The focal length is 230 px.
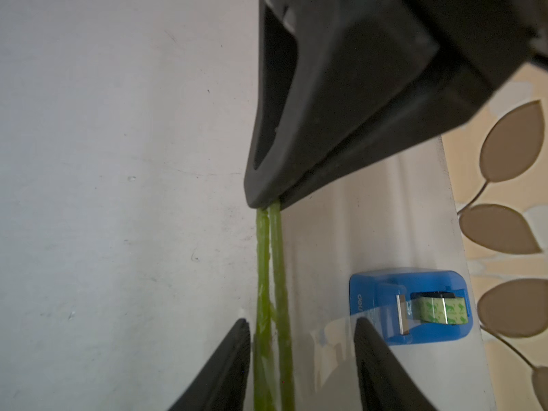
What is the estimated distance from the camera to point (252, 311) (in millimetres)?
155

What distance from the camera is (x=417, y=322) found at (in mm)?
178

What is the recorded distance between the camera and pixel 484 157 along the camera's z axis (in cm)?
32.9

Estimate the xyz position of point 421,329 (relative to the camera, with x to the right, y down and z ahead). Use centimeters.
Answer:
(12.3, 9.6, 17.8)

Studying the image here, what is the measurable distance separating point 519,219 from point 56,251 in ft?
1.577

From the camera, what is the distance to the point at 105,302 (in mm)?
124

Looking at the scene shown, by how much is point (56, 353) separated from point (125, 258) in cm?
4.2

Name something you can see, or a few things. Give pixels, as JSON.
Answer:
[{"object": "dispenser", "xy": [412, 309]}]

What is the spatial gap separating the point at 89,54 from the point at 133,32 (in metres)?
0.031

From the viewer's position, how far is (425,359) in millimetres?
230

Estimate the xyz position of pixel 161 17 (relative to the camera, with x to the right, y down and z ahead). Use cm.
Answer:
(-7.7, -12.2, 16.9)

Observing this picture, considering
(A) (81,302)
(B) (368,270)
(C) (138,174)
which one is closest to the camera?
(A) (81,302)

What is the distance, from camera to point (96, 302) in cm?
12.2

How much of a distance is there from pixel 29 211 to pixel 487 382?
1.581 feet

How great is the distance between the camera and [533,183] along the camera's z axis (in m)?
0.279

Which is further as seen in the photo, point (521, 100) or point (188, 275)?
point (521, 100)

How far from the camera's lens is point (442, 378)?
23.7 cm

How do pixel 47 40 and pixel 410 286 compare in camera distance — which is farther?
pixel 410 286
